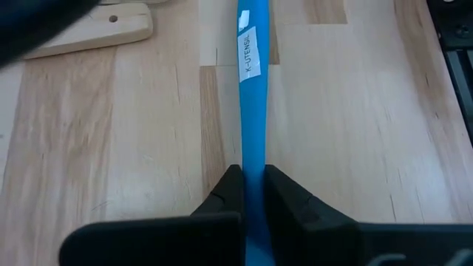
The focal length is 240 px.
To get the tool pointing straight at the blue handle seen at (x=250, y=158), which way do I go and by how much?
0.005 metres to the left and 0.015 metres up

